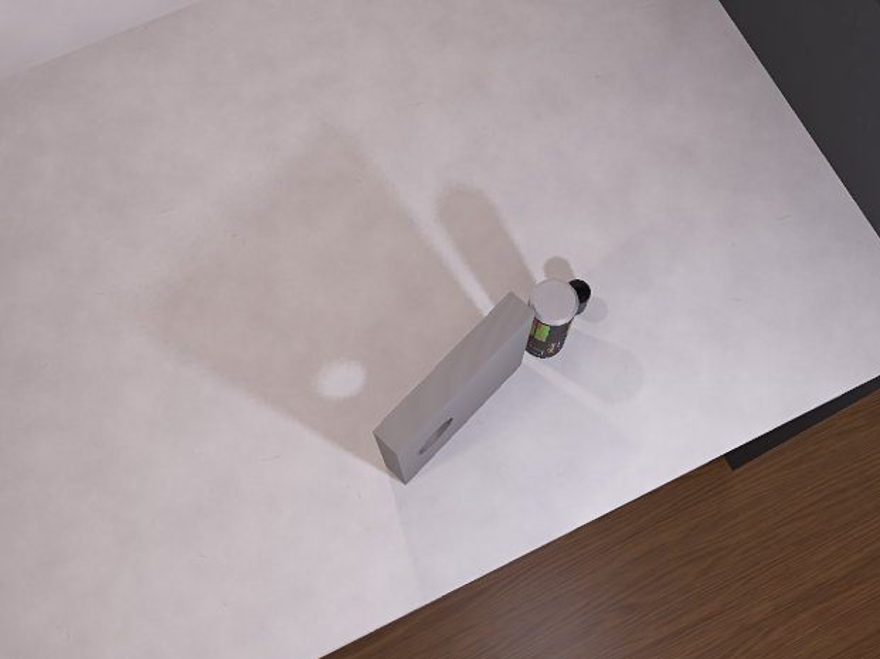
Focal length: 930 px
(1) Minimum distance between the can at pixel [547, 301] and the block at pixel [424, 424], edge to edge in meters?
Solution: 0.016m.
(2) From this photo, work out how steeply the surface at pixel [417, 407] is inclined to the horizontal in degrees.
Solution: 0°.
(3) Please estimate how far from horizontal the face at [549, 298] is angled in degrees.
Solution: 0°.
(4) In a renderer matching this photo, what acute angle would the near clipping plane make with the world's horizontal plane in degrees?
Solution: 18°.
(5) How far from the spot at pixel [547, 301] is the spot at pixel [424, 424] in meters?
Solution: 0.204m.
